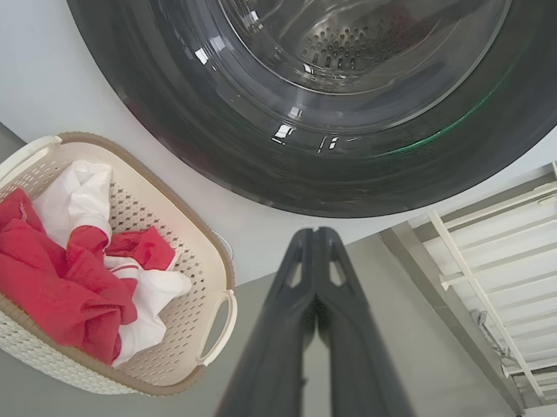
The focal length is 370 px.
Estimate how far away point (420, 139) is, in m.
0.39
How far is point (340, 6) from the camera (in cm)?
37.3
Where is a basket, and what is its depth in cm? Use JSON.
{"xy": [163, 369], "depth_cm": 42.1}
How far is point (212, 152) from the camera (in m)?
0.40
